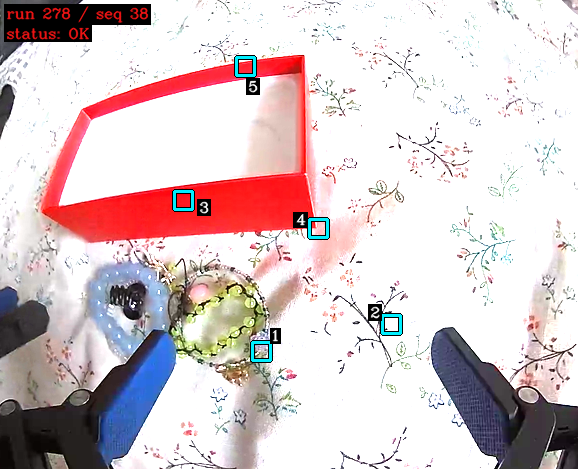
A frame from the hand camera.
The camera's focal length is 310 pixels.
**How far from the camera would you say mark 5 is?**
6.7 in

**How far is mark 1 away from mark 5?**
6.7 in

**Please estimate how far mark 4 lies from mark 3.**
3.1 in

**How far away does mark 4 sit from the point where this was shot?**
7.0 in

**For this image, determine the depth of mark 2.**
6.0 in

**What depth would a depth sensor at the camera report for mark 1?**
6.3 in

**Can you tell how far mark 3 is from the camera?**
5.9 in

